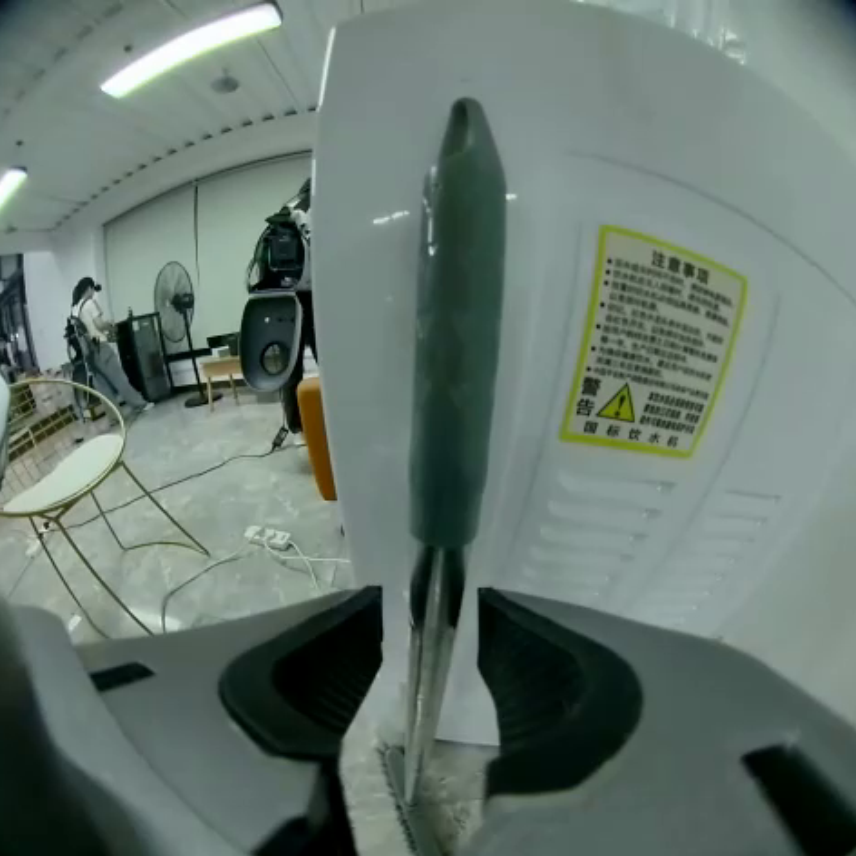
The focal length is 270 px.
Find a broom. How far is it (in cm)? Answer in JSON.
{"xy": [457, 363], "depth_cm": 7.7}
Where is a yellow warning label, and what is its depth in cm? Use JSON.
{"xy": [650, 345], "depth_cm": 7.5}
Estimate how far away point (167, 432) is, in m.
1.811
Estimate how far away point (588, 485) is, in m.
0.107
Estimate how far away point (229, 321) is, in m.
2.791
